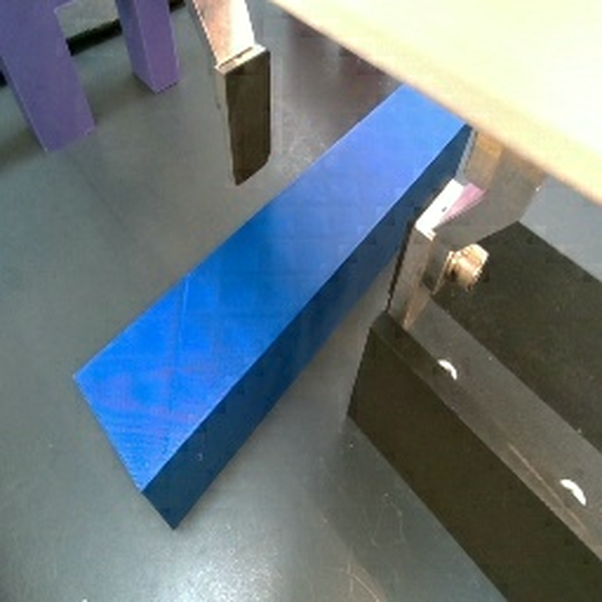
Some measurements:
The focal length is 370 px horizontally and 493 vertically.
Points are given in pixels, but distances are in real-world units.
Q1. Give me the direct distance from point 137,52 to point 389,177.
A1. 183mm

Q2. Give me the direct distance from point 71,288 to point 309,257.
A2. 115mm

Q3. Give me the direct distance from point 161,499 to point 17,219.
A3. 153mm

